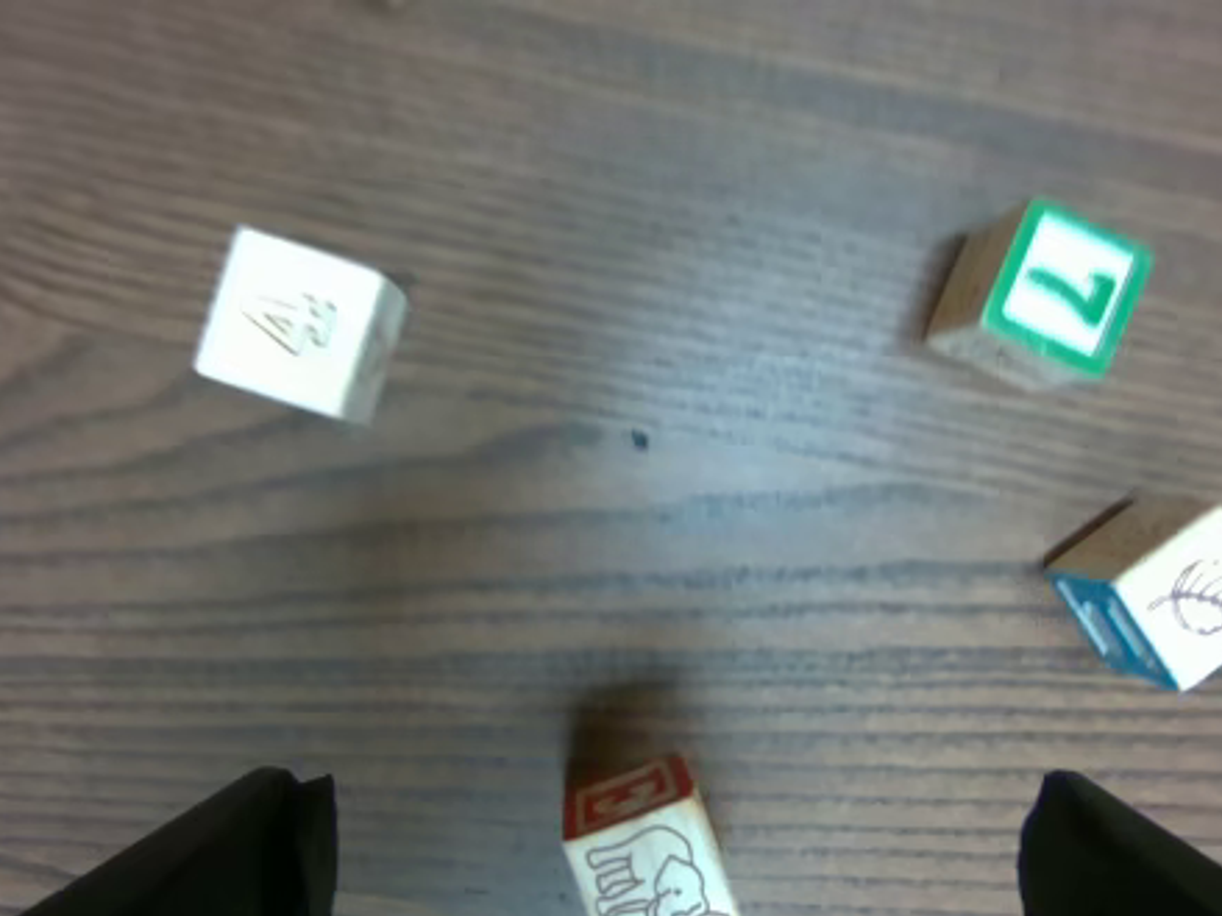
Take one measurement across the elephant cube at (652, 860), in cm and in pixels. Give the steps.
Real size ~ 2.9 cm
Endpoints: (580, 887), (714, 839)
Apparent size = sqrt((714 - 580)**2 + (887 - 839)**2) = 142 px
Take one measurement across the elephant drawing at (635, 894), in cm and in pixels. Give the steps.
Real size ~ 2.2 cm
Endpoints: (597, 909), (698, 870)
Apparent size = sqrt((698 - 597)**2 + (909 - 870)**2) = 108 px
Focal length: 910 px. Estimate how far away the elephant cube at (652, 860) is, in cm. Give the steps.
Distance from the camera = focal length * real size / apparent size = 910 * 2.9 / 142 = 18.6 cm
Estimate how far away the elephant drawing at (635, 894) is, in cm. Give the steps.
Distance from the camera = focal length * real size / apparent size = 910 * 2.2 / 108 = 18.5 cm
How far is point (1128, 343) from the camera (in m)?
0.221
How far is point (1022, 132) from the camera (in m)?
0.217
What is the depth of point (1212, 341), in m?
0.223
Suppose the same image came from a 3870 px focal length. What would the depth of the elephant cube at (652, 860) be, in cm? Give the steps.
Distance from the camera = focal length * real size / apparent size = 3870 * 2.9 / 142 = 79.0 cm
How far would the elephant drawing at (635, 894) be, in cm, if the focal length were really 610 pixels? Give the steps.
Distance from the camera = focal length * real size / apparent size = 610 * 2.2 / 108 = 12.4 cm
